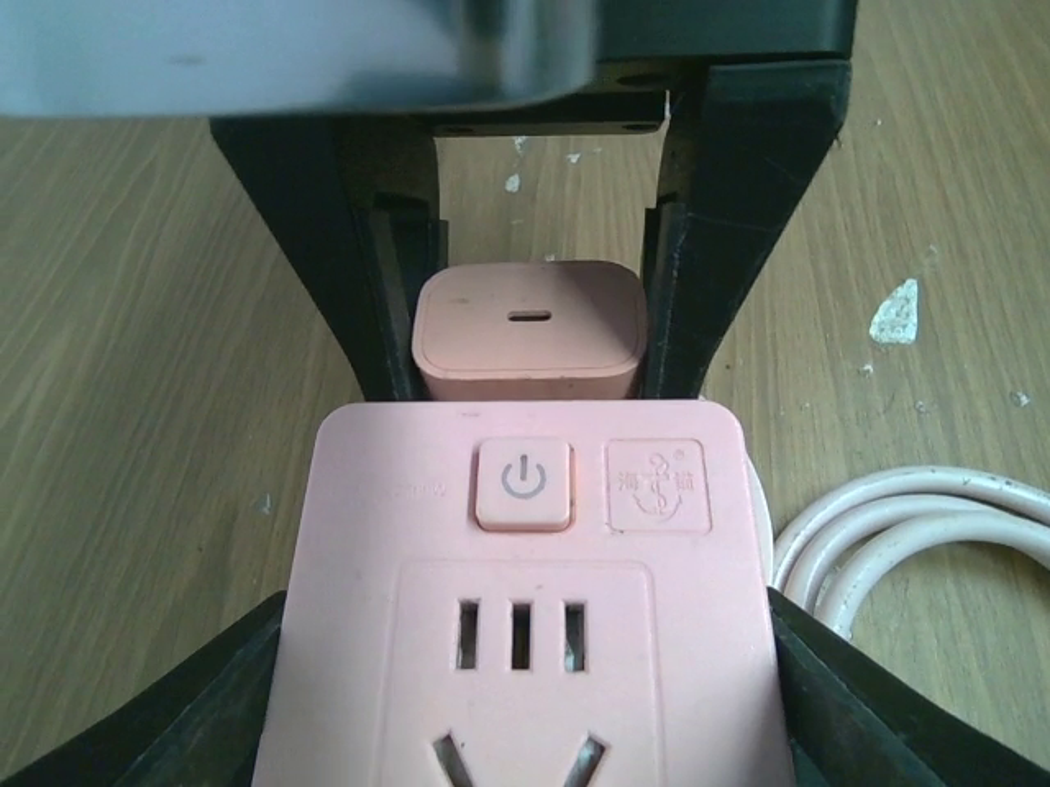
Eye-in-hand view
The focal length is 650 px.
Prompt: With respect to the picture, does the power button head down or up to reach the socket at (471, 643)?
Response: down

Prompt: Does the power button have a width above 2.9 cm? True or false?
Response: false

